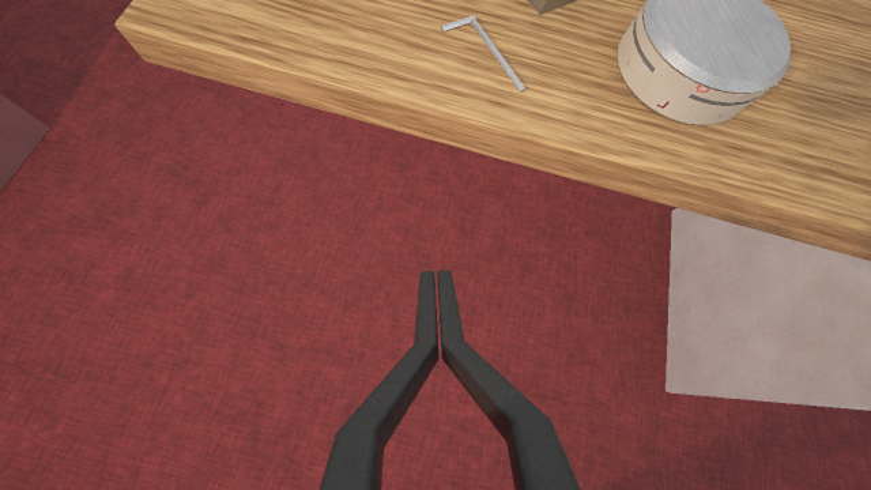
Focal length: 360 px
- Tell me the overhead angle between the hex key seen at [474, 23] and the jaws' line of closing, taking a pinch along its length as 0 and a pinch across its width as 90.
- 65 degrees.
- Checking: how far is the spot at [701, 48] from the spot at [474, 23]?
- 12.8 cm.
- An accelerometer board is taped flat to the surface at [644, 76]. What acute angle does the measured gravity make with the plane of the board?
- 0 degrees.
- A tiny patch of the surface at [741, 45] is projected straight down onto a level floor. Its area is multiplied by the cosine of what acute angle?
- 0 degrees.
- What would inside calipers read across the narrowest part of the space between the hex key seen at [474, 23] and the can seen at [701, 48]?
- 6.2 cm.
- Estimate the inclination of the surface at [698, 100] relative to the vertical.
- 0 degrees.
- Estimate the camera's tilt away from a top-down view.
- 20 degrees.
